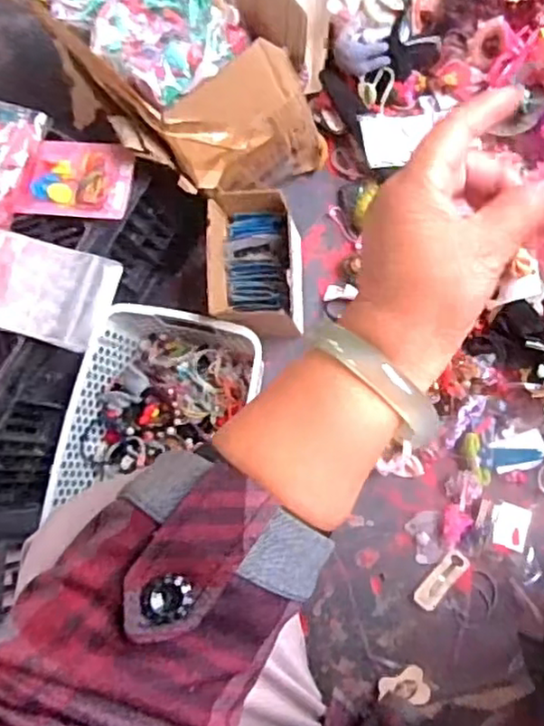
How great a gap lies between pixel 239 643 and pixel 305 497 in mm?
65

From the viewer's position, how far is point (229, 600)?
0.263 metres

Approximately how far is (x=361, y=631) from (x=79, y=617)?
0.576 metres

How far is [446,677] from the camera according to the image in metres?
0.725

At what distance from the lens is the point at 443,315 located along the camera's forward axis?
0.260 metres

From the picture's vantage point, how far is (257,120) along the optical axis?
67.9cm

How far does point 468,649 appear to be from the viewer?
0.726 m

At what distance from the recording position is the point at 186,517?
263mm

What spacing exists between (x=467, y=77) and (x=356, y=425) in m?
0.676

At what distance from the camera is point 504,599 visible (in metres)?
0.726

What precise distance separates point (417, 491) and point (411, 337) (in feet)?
1.858

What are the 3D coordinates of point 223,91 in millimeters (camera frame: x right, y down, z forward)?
(-37, -255, 635)

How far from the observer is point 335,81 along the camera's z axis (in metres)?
0.853

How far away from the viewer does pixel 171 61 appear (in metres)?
0.680

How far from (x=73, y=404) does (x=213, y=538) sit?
566 mm

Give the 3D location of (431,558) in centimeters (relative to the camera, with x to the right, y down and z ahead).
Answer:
(19.7, 23.5, 75.0)

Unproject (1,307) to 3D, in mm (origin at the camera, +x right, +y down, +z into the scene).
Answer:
(-265, -56, 737)

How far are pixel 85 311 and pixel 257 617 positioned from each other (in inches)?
19.14
